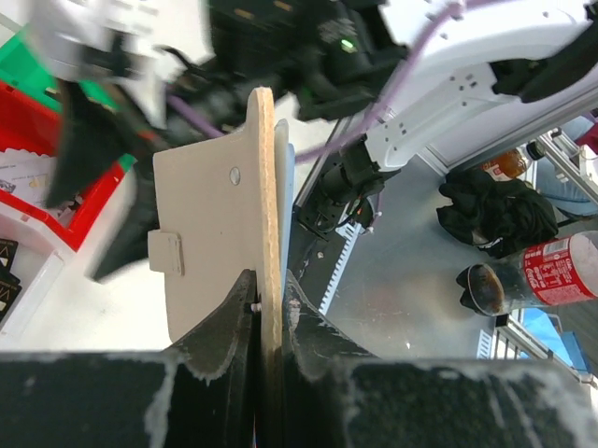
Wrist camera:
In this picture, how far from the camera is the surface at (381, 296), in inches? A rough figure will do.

28 in

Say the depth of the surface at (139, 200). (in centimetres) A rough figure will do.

24 cm

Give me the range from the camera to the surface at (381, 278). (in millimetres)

732 mm

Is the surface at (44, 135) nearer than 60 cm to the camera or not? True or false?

true

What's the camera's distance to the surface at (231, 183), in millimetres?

143 mm

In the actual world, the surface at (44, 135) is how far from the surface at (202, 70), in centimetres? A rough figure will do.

30 cm

